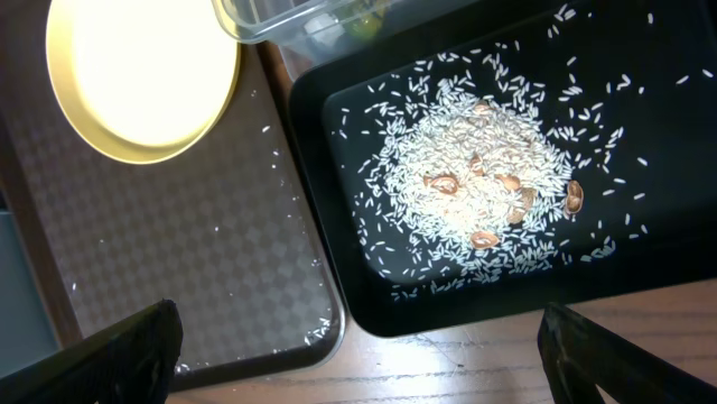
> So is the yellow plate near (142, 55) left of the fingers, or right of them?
left
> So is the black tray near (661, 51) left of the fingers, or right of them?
right
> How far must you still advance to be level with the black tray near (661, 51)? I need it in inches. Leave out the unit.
6.5
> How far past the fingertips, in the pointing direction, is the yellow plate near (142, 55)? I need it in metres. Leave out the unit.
0.259
